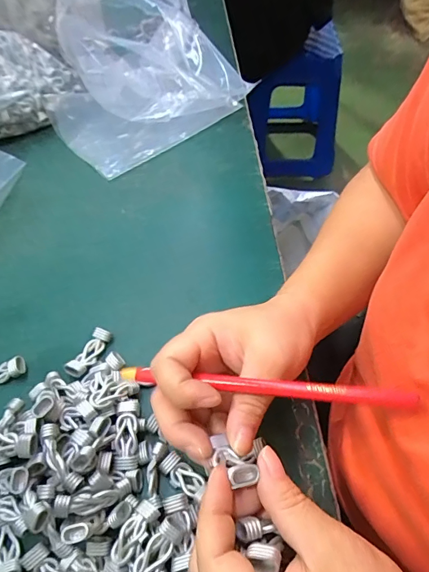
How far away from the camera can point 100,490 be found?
249 mm

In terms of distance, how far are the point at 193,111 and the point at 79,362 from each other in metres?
0.320

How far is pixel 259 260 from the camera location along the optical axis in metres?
0.387

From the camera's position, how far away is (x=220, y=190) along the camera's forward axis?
0.443 m

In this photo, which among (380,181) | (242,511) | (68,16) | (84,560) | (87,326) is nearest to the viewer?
(242,511)

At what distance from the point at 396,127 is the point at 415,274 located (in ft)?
0.406

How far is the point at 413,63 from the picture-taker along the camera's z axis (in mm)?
1707

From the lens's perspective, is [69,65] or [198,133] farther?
[69,65]

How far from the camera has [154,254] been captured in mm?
404

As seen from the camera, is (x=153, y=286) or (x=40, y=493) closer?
(x=40, y=493)

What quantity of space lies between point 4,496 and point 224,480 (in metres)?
0.168

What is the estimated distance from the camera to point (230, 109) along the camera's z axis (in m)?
0.507

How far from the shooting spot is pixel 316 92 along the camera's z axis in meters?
1.233

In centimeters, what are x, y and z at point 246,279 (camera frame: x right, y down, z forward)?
(3.2, -0.4, 37.7)

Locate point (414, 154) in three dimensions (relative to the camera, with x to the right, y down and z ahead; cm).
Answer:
(12.5, -8.0, 25.0)

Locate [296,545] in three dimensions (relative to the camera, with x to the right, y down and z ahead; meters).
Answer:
(0.035, 0.112, 0.158)

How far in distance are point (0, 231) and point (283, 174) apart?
1.103 meters

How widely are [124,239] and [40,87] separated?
229 millimetres

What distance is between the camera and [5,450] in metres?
0.264

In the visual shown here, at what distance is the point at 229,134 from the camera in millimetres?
501

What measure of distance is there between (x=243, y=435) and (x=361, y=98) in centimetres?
175.8

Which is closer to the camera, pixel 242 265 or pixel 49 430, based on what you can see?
pixel 49 430

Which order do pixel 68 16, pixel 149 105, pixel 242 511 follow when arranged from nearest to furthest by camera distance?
1. pixel 242 511
2. pixel 149 105
3. pixel 68 16
